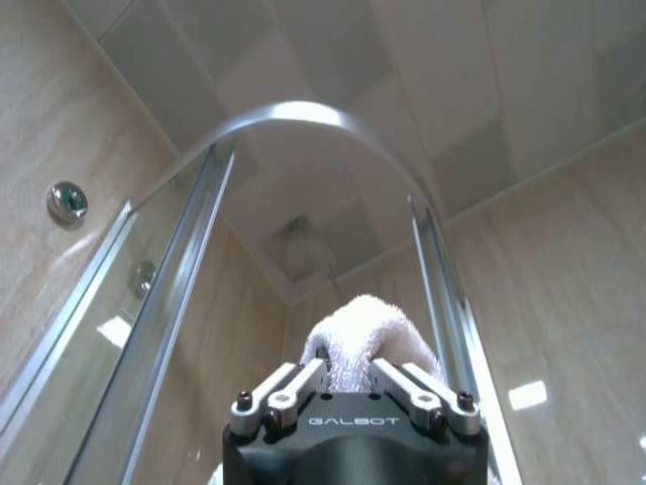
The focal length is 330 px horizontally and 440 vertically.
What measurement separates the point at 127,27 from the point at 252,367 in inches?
40.68

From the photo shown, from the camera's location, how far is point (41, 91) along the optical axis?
0.937 meters

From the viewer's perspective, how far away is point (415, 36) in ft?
3.678

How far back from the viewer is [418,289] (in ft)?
4.662

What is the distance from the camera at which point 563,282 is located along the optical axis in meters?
1.130

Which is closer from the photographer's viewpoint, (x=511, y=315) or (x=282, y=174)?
(x=511, y=315)

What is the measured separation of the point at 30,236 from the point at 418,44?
47.17 inches

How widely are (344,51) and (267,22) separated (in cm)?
26.6

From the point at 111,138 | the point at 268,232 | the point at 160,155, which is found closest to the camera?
the point at 111,138

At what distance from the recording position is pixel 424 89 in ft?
4.001

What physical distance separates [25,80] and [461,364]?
1.241 m

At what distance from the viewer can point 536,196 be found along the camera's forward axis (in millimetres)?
1364

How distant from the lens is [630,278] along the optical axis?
40.09 inches

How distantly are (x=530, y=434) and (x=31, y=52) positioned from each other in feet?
5.430

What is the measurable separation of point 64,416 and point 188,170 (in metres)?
0.526

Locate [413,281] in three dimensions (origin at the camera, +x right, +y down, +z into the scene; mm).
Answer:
(387, 100, 1465)

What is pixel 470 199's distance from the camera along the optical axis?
58.31 inches

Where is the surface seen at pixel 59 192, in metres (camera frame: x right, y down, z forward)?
(-0.711, -0.118, 0.882)

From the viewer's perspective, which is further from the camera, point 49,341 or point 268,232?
point 268,232

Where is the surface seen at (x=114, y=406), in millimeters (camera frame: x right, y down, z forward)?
(-304, 168, 477)

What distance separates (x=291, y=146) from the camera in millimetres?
1300

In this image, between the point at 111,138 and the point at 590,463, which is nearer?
the point at 590,463

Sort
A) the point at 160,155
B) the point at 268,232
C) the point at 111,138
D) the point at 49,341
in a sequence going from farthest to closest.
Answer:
the point at 268,232 → the point at 160,155 → the point at 111,138 → the point at 49,341
